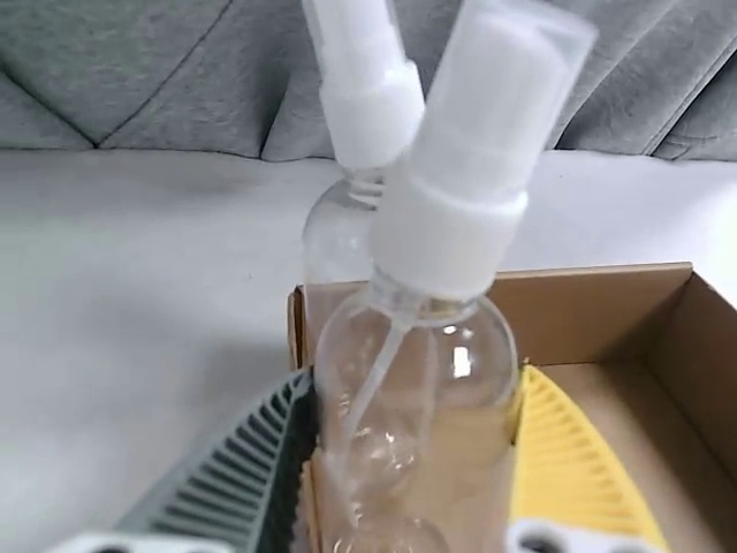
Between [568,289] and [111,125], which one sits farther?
[111,125]

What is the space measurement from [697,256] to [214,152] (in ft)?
0.941

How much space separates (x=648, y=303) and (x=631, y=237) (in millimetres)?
111

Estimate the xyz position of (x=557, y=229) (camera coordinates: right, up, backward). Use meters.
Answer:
(0.108, 0.028, -0.298)

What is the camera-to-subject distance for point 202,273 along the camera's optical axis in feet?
0.777

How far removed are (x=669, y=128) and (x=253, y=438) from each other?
37.6 centimetres

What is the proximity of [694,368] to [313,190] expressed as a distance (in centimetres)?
20.3

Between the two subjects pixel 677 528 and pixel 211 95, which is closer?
pixel 677 528

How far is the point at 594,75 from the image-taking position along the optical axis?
0.283 metres

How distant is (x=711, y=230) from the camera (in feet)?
1.047

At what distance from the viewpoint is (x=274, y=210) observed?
280 millimetres

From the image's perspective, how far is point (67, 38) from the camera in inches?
8.36

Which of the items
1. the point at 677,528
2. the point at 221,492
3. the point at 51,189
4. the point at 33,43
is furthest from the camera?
the point at 51,189

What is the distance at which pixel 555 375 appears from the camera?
0.708ft

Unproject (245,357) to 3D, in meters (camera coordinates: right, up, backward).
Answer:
(-0.049, -0.031, -0.204)

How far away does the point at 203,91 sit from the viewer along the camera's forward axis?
253 millimetres

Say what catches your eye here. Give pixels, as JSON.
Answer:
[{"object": "clear bottle", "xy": [420, 345]}]

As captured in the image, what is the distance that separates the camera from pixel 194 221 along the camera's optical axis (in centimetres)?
26.4
